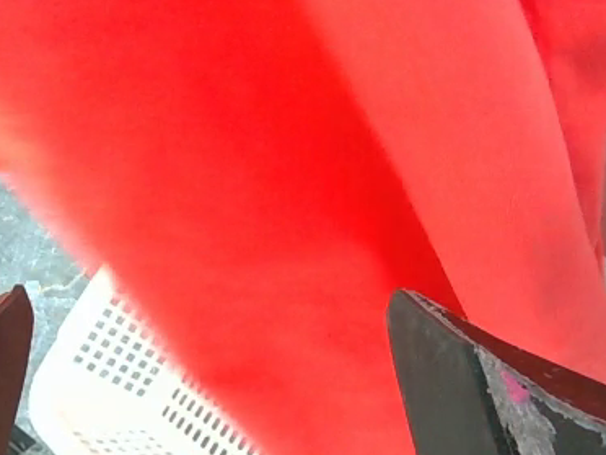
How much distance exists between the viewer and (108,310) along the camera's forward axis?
47.9 centimetres

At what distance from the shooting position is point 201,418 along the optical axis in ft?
1.657

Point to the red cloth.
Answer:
(237,101)

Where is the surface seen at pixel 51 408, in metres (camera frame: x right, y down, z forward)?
(-0.183, 0.132, 0.446)

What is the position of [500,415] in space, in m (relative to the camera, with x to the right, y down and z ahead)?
(0.028, 0.027, 0.097)

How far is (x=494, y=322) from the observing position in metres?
0.200

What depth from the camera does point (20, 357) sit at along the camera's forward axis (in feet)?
0.441

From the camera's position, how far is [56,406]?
449 millimetres

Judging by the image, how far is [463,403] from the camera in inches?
4.35

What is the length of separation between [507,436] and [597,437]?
22 millimetres

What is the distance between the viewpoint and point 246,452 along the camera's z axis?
1.578 feet

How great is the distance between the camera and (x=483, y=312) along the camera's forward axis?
197mm

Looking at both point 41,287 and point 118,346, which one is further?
point 41,287

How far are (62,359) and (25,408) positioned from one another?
0.168 m

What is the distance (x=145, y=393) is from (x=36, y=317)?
0.190 meters

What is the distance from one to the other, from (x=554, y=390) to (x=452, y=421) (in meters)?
0.028

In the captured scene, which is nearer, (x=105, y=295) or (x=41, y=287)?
(x=105, y=295)
